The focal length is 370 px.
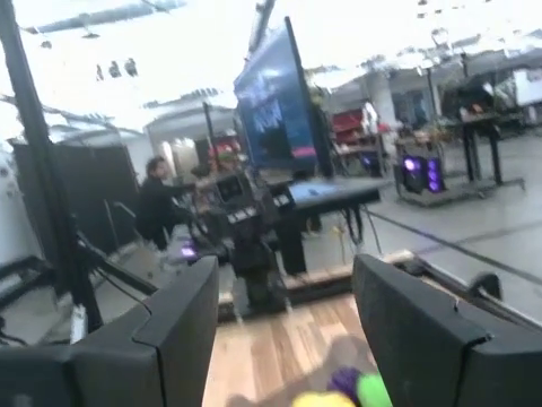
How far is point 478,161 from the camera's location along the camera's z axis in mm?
4755

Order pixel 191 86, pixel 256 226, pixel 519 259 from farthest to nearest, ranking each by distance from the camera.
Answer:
1. pixel 191 86
2. pixel 519 259
3. pixel 256 226

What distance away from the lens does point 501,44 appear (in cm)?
497.8

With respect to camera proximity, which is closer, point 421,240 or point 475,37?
point 421,240

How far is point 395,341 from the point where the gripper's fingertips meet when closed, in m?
0.036

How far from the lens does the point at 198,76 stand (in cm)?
458.1

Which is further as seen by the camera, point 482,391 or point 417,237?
point 417,237

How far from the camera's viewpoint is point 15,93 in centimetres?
65.4

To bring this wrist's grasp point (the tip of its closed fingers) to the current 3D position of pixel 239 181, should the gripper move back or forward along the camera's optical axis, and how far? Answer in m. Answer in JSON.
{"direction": "forward", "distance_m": 0.539}

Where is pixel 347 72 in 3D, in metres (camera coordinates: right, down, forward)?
(1.038, -1.787, 5.069)

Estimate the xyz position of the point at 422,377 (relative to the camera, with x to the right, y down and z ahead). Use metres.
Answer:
(0.031, 0.036, 0.077)

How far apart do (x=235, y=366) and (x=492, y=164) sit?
16.640 ft

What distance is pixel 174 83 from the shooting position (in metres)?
4.559

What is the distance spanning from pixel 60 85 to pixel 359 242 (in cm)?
420.4

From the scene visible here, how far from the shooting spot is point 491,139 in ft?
15.081

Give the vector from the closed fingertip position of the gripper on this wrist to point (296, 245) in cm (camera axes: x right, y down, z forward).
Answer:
(7.8, 12.1, 110.9)

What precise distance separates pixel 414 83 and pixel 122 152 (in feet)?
13.275

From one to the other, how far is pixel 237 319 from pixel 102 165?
415.1 cm

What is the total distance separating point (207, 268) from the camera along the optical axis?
0.097 metres

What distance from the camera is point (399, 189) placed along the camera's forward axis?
5147 mm

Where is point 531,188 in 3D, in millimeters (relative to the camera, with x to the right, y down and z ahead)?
(3141, -184, 4555)

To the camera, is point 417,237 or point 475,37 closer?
point 417,237

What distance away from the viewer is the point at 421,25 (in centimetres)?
495.0

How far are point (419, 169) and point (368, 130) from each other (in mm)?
964

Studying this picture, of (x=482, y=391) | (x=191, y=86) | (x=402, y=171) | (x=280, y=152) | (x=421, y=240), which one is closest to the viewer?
(x=482, y=391)

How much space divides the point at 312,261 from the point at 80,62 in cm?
362.9

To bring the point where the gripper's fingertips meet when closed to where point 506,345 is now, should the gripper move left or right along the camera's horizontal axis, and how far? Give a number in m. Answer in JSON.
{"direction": "right", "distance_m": 0.032}
